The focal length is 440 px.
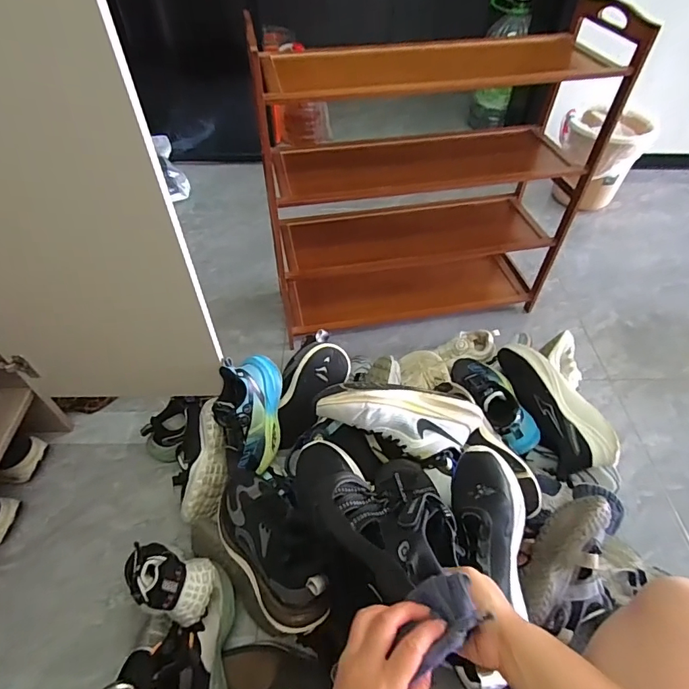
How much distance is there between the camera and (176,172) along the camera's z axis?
1.548 metres

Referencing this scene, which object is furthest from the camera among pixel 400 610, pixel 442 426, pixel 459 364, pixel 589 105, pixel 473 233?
pixel 589 105

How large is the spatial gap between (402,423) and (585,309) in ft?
2.441

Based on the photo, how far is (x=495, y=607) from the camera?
0.400 meters

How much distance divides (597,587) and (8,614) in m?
0.940

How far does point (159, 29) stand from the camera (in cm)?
225.3

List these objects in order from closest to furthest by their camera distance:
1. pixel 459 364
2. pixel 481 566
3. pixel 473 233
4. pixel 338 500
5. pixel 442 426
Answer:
1. pixel 338 500
2. pixel 481 566
3. pixel 442 426
4. pixel 459 364
5. pixel 473 233

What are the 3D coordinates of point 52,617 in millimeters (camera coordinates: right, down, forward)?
(-491, 460, 736)

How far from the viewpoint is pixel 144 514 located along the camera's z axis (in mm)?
841

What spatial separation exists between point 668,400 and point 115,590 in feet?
3.941

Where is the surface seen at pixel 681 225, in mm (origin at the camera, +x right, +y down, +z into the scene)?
(1135, -399, 1514)

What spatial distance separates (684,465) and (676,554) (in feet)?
0.678

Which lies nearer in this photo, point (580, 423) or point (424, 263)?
point (580, 423)

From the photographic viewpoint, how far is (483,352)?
1.029 m

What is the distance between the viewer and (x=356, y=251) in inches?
44.80

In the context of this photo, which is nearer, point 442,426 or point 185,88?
point 442,426

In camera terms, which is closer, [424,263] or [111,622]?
[111,622]

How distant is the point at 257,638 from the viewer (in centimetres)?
71.7

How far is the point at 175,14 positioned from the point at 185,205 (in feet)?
4.612

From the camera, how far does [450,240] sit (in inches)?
45.73

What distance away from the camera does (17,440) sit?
0.844 m

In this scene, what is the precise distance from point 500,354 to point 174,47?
2.398m

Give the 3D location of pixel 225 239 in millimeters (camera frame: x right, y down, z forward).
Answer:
(-370, -327, 1392)
